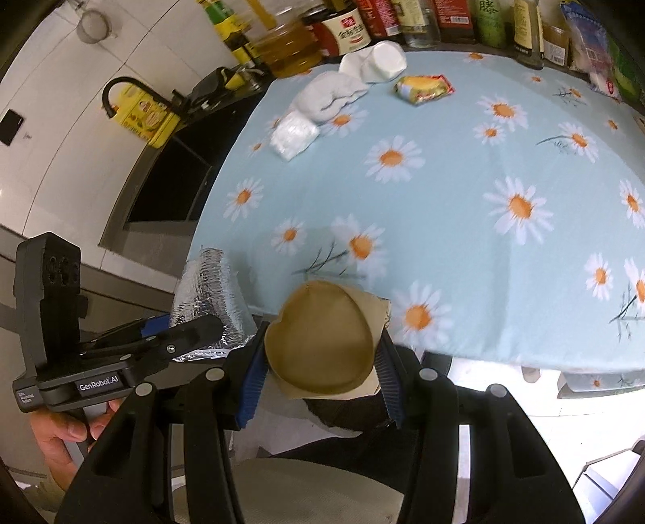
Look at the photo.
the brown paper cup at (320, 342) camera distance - 0.098 metres
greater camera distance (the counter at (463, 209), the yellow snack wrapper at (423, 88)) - the yellow snack wrapper
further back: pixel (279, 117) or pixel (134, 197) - pixel (134, 197)
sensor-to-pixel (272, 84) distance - 0.386 metres
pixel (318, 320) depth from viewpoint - 0.100 metres
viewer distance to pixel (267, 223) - 0.265 metres
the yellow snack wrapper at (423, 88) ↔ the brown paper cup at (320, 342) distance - 0.288 metres
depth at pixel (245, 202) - 0.293 metres
